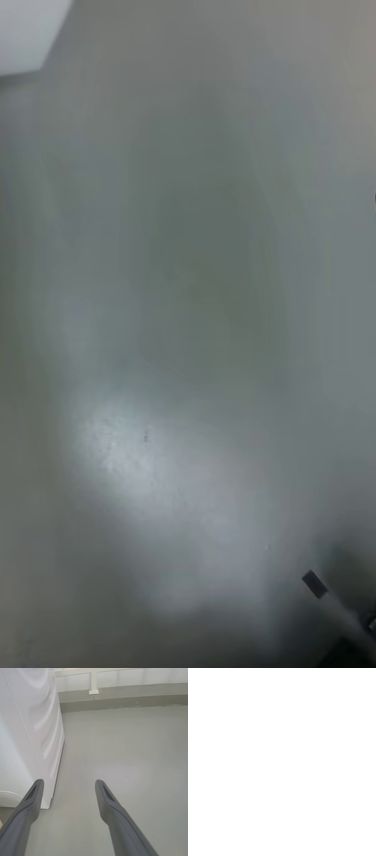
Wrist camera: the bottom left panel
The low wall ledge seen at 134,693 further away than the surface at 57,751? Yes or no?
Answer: yes
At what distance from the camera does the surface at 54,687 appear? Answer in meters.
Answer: 0.514 m
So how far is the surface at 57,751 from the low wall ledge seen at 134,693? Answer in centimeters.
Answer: 75.5 cm
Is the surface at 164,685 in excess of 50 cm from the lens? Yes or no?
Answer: yes
